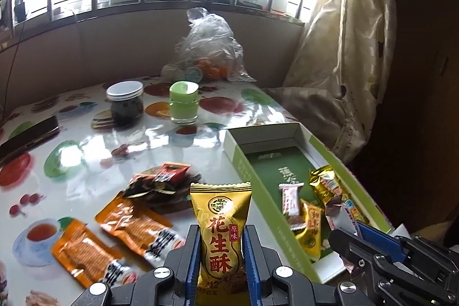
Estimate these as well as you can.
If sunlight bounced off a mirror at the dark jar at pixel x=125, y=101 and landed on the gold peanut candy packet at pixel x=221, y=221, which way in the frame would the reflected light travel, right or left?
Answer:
right
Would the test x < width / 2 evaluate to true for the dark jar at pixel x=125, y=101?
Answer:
yes
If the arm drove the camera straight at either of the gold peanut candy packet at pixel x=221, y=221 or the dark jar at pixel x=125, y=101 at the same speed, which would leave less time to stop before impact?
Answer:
the gold peanut candy packet
